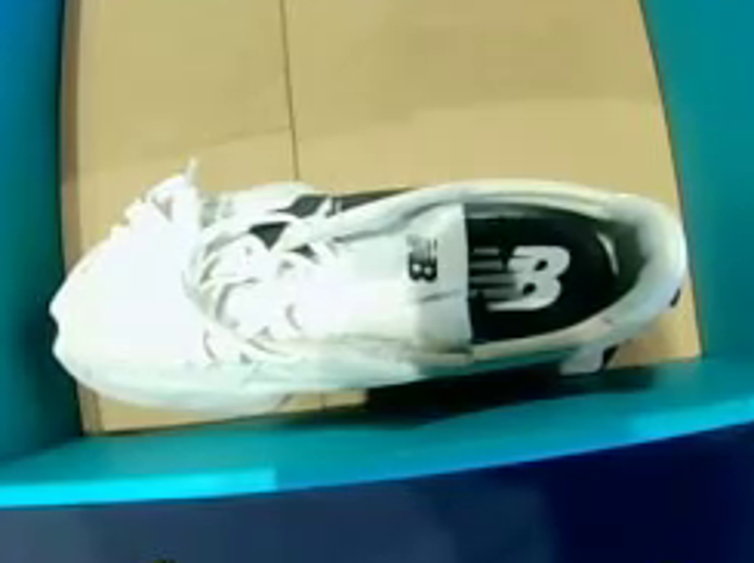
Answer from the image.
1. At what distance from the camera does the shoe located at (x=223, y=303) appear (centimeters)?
about 25.2 cm
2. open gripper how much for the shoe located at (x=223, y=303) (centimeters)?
about 7.2 cm
